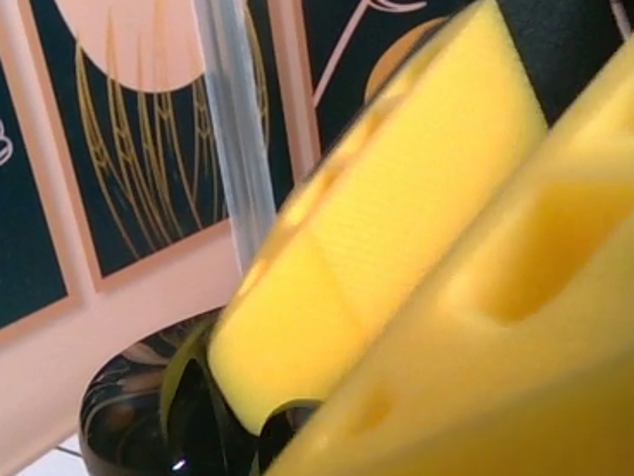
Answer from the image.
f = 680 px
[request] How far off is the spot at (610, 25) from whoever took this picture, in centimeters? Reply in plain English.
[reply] From the viewpoint of this photo, the spot at (610, 25) is 10.1 centimeters away.
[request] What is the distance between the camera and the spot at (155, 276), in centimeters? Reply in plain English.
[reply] Relative to the camera, the spot at (155, 276) sits at a depth of 75.0 centimeters.
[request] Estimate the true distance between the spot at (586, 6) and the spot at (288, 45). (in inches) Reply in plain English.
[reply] The distance of the spot at (586, 6) from the spot at (288, 45) is about 27.8 inches.
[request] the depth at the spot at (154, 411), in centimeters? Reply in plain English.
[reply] The camera is separated from the spot at (154, 411) by 6.9 centimeters.
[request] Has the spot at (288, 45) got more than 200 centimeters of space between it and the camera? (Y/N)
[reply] N
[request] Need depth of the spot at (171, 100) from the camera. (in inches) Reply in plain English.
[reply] From the viewpoint of this photo, the spot at (171, 100) is 30.1 inches away.
